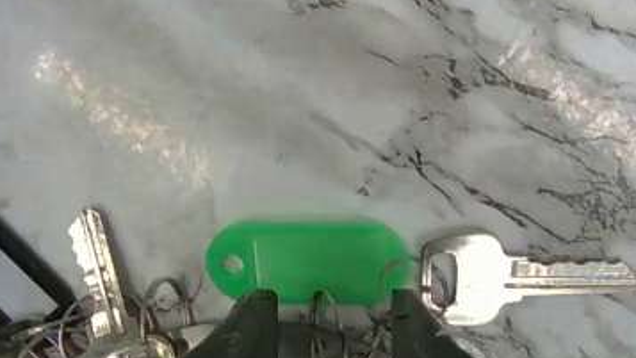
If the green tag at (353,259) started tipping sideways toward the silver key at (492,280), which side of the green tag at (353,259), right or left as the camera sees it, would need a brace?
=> right
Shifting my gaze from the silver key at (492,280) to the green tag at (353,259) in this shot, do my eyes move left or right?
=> left
